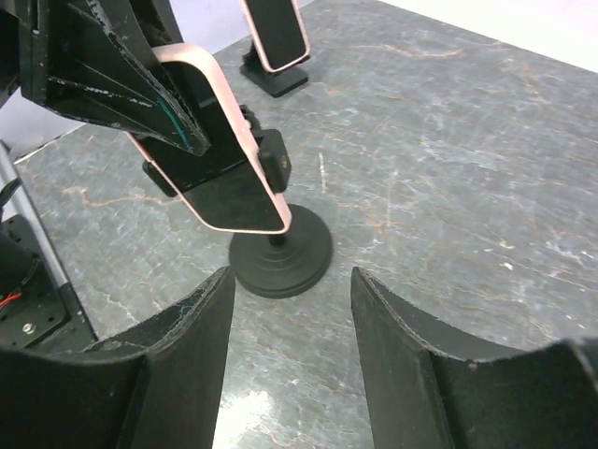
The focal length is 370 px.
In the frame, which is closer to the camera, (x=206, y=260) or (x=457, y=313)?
(x=457, y=313)

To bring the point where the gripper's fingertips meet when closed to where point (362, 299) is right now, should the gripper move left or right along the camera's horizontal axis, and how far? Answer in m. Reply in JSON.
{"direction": "right", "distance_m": 0.024}

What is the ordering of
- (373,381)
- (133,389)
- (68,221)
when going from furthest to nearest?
(68,221) > (373,381) > (133,389)

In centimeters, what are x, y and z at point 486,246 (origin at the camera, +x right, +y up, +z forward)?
(19.4, -2.2, 37.2)

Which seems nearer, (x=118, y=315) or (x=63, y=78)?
(x=63, y=78)

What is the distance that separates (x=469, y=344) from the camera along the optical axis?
73 mm

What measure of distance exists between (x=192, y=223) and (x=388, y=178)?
24.4 centimetres

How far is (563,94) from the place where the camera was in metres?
0.489

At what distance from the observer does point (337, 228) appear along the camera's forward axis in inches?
16.11

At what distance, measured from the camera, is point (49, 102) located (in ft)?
0.557

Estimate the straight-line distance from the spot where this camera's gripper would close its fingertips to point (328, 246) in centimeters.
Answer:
23.6

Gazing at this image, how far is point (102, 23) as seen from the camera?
0.133 meters

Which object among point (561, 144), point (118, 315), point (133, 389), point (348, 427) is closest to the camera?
point (133, 389)

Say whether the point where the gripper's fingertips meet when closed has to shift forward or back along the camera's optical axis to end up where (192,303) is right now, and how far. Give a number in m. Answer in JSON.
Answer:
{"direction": "back", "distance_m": 0.046}

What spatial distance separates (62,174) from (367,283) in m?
0.559

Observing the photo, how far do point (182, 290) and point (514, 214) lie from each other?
36.5cm

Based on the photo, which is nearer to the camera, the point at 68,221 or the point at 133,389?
the point at 133,389

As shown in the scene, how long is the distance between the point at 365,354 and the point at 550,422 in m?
0.082

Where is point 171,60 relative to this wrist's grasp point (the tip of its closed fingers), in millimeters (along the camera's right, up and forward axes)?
(-55, 96, 16)

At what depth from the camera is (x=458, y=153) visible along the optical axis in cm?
45.1

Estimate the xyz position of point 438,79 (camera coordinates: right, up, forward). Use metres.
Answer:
(0.211, 0.216, 0.541)

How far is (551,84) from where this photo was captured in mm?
502

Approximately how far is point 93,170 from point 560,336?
23.24 inches

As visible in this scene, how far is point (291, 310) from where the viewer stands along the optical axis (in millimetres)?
360

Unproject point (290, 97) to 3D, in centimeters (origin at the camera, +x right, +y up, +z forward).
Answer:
(-1.1, 19.7, 56.4)

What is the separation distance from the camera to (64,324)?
381 millimetres

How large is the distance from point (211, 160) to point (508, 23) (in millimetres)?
604
